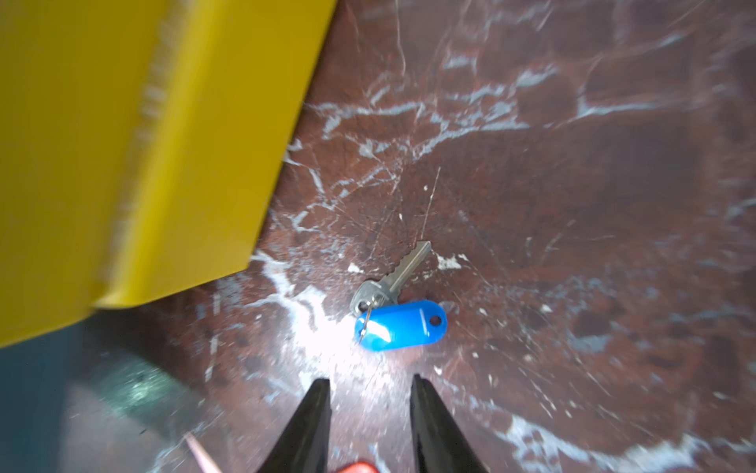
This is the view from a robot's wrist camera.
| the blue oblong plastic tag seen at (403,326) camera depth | 135 mm |
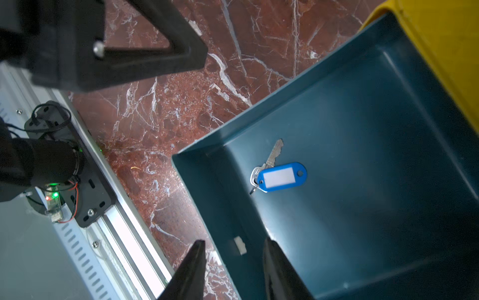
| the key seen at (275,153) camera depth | 172 mm |
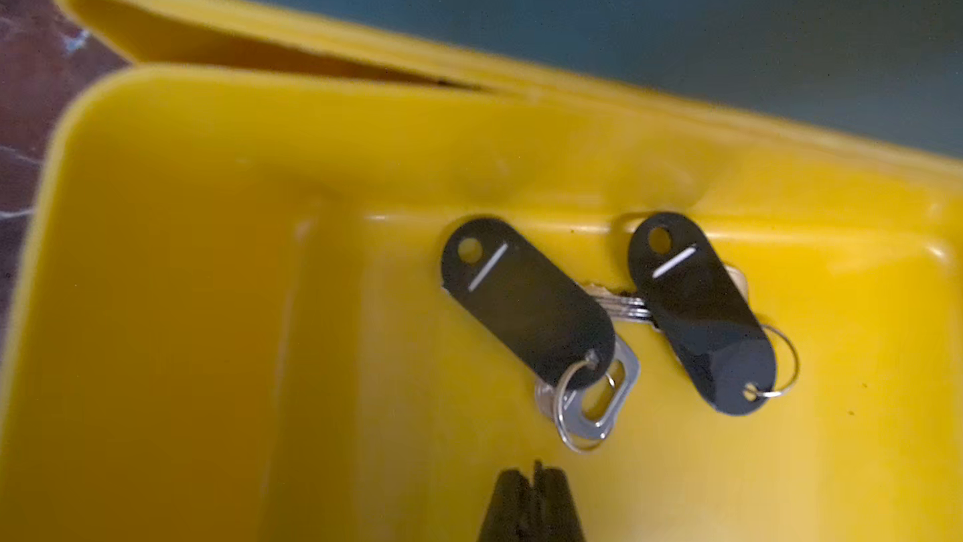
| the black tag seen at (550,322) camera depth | 110 mm |
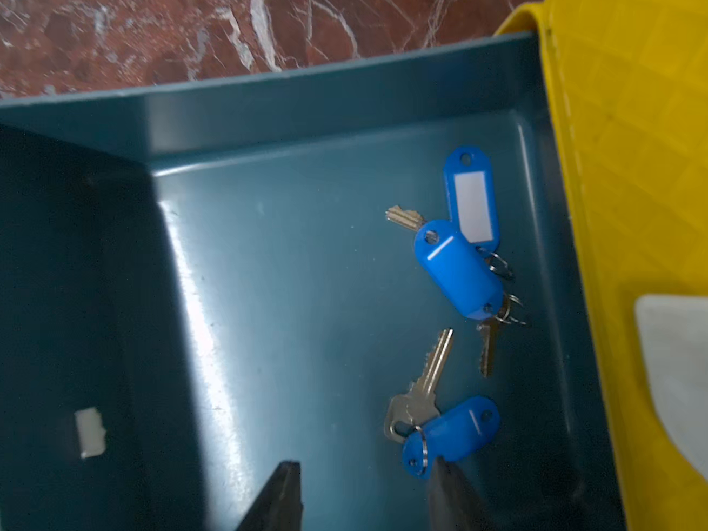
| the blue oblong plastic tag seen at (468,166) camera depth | 169 mm |
